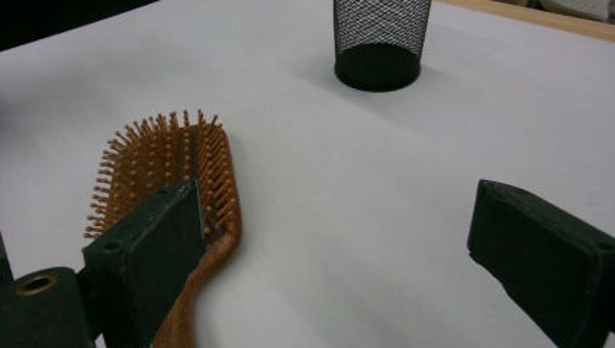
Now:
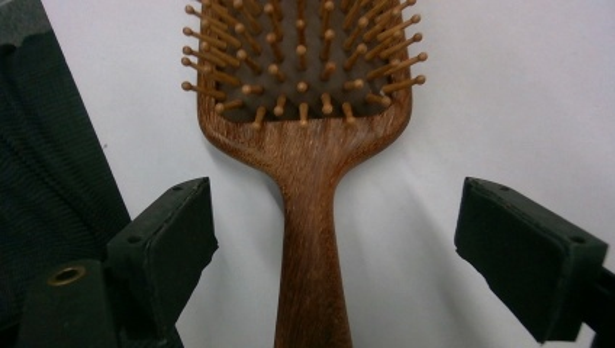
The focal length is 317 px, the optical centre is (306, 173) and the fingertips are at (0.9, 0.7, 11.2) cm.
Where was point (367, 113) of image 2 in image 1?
[208, 241]
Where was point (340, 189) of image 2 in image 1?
[199, 298]
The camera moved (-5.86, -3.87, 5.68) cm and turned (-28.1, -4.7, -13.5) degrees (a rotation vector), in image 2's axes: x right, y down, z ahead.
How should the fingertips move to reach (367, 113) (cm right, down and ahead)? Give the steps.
In image 1: (208, 241)
Lens distortion: small
Corrected for the turn = (208, 241) rotated by (28.1, 4.7, 13.5) degrees = (239, 61)
Parallax in x = 239 − 367 = -128 px
Pixels from centre = 239 − 306 = -67 px
Depth = (focal length × move right − pixels from centre × move ahead) ÷ parallax = (317 × (-5.86) − (-67) × 5.68) ÷ (-128) = (-1857.62 − (-380.56)) ÷ (-128) = -1477.06 ÷ (-128) = 11.5 cm
Right of the camera = (x − centre x) × depth ÷ focal length = (367 − 306) × 11.5 ÷ 317 = 2.2 cm
Down from the camera = (y − centre y) × depth ÷ focal length = (113 − 173) × 11.5 ÷ 317 = -2.2 cm
From the fingertips = (right, down, depth) − fingertips = (2.2, -2.2, 11.5) − (0.9, 0.7, 11.2) = (1.3, -2.9, 0.3) cm
If I closed now, would that point be between the fingertips? no
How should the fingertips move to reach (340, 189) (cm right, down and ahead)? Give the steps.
In image 1: (199, 298)
Lens distortion: small
Corrected for the turn = (199, 298) rotated by (28.1, 4.7, 13.5) degrees = (225, 114)
Parallax in x = 225 − 340 = -115 px
Pixels from centre = 225 − 306 = -81 px
Depth = (focal length × move right − pixels from centre × move ahead) ÷ parallax = (317 × (-5.86) − (-81) × 5.68) ÷ (-115) = (-1857.62 − (-460.08)) ÷ (-115) = -1397.54 ÷ (-115) = 12.2 cm
Right of the camera = (x − centre x) × depth ÷ focal length = (340 − 306) × 12.2 ÷ 317 = 1.3 cm
Down from the camera = (y − centre y) × depth ÷ focal length = (189 − 173) × 12.2 ÷ 317 = 0.6 cm
From the fingertips = (right, down, depth) − fingertips = (1.3, 0.6, 12.2) − (0.9, 0.7, 11.2) = (0.4, -0.1, 1.0) cm
If I closed now, would that point be between the fingertips? maybe
